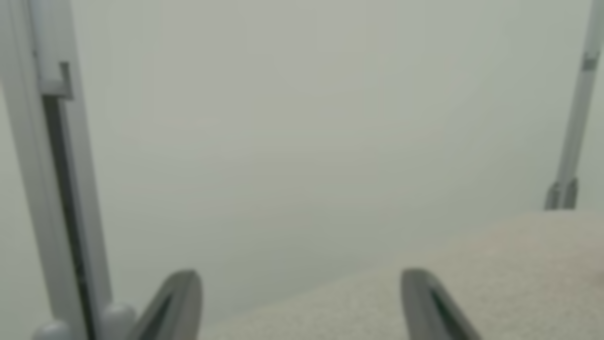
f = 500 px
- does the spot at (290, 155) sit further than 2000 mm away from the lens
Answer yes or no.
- No
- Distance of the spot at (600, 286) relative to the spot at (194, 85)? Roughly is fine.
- 453 mm
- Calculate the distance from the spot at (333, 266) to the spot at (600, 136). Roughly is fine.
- 788 mm
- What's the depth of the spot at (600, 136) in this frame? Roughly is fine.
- 1163 mm
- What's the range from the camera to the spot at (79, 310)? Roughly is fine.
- 567 mm
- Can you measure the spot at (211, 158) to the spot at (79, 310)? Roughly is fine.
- 237 mm
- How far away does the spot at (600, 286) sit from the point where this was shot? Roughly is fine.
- 360 mm
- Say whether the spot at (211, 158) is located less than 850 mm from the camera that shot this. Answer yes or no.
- Yes
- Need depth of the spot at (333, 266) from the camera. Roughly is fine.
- 775 mm
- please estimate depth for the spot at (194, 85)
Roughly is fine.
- 592 mm
